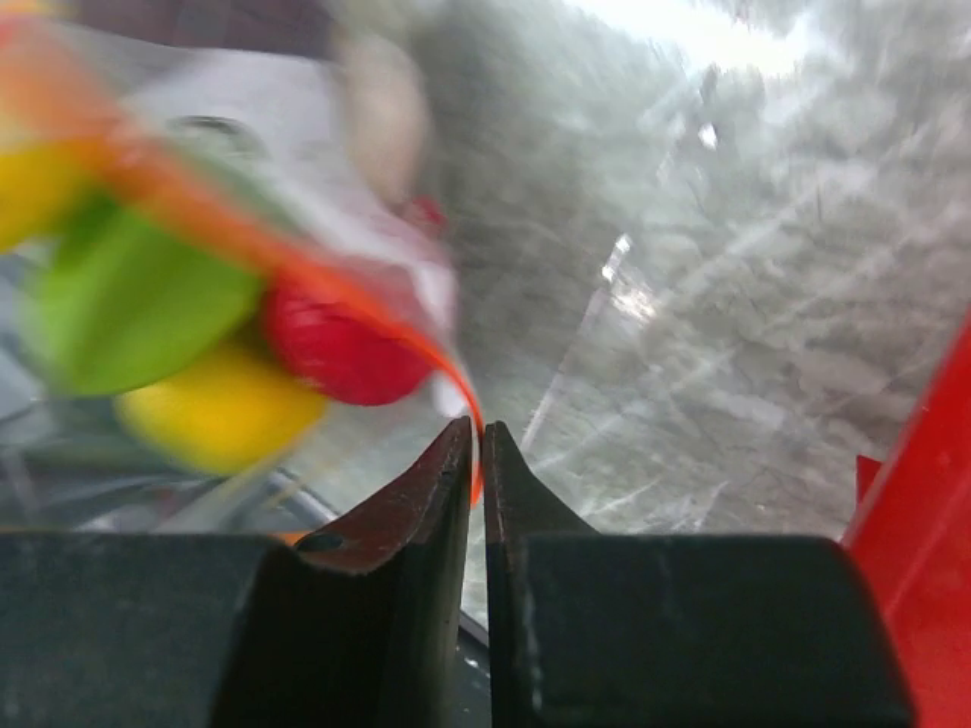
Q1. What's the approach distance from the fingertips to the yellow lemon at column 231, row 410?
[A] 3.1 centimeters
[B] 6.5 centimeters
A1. A

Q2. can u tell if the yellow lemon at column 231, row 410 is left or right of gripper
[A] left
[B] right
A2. A

